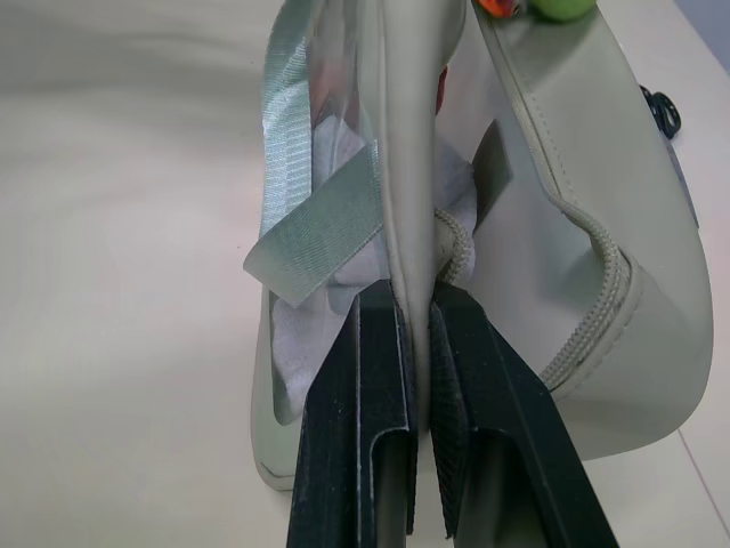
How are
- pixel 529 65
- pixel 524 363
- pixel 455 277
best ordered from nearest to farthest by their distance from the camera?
1. pixel 524 363
2. pixel 455 277
3. pixel 529 65

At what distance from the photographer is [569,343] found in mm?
81

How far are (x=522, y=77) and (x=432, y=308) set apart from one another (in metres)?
0.088

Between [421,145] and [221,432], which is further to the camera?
[221,432]

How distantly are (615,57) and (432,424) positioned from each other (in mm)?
129

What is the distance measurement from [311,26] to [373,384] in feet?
0.530

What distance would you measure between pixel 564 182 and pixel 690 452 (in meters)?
0.255

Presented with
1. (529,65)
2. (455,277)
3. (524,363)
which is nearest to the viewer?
(524,363)

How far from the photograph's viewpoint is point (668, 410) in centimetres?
9.2

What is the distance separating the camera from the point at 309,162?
174 mm

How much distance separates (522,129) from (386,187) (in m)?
0.057

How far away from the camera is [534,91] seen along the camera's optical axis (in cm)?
12.5

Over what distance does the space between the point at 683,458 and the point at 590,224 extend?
25.6 cm

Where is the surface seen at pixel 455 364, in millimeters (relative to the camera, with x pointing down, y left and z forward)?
(13, -14, 66)

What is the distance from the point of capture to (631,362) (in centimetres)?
8.3

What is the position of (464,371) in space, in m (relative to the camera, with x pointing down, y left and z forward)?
(0.014, -0.015, 0.065)

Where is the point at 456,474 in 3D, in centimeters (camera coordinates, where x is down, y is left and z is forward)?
(2.9, -1.4, 6.5)

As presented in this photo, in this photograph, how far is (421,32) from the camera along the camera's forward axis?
0.080 meters

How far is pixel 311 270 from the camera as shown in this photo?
0.416 feet

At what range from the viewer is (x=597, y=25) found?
0.141 metres

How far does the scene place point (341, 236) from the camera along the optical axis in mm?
114

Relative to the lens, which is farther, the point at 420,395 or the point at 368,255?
the point at 368,255

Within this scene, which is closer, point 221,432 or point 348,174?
point 348,174
